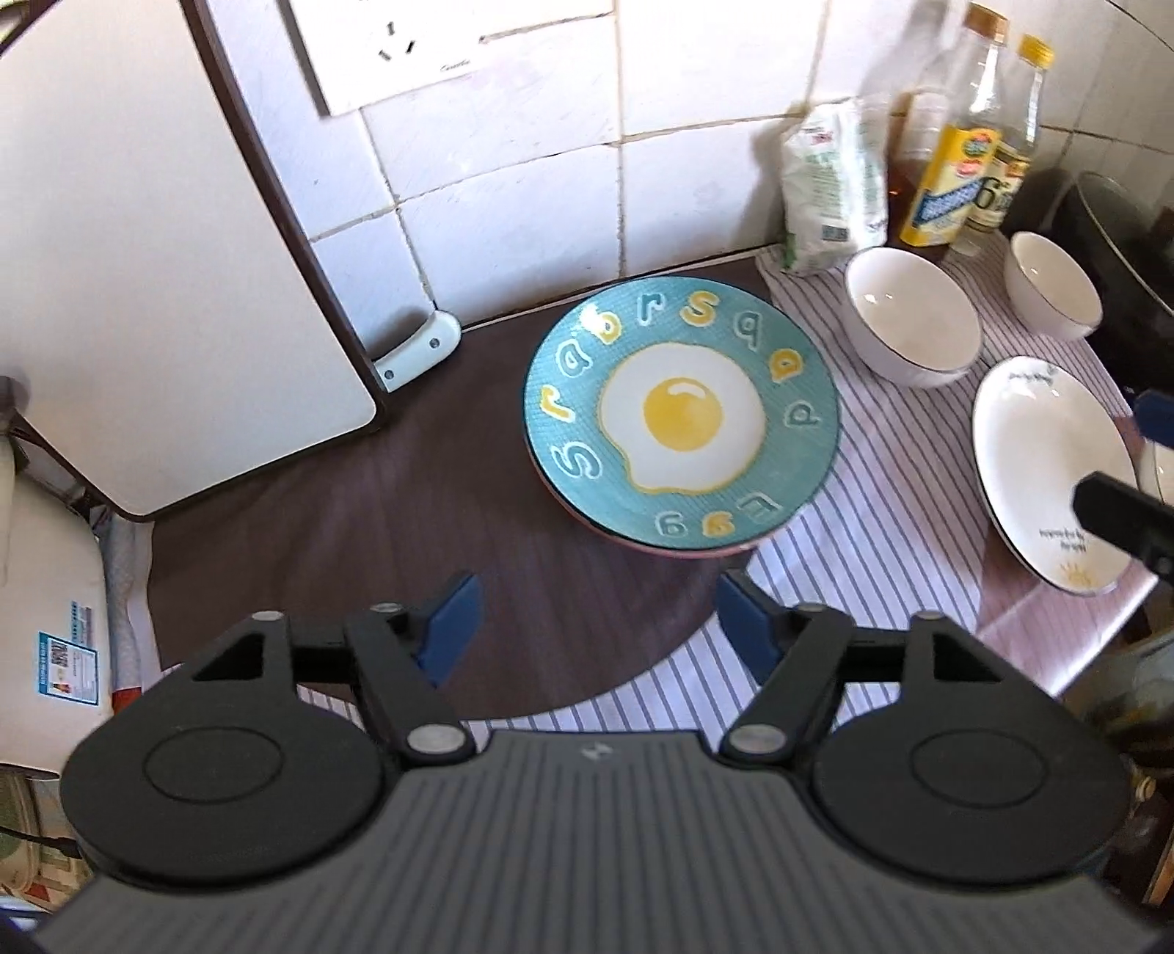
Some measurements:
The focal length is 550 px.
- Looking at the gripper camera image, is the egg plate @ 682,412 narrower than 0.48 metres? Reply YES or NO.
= YES
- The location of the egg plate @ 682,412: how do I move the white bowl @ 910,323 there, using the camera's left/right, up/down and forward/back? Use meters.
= left: 0.194, down: 0.077 and back: 0.020
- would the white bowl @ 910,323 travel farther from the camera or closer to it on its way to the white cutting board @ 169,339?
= closer
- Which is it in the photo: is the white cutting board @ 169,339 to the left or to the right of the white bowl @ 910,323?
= left
